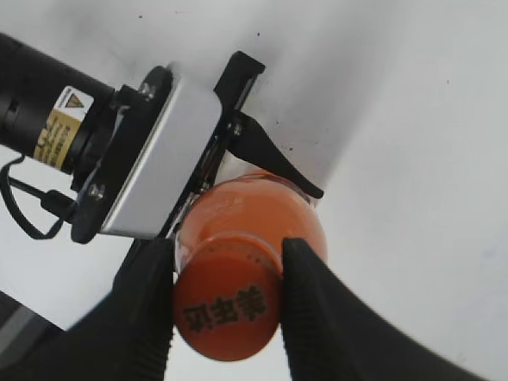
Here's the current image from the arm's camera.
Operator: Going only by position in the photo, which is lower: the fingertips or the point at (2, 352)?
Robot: the point at (2, 352)
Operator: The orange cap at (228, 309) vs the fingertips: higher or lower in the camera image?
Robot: lower
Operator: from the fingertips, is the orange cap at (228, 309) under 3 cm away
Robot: yep
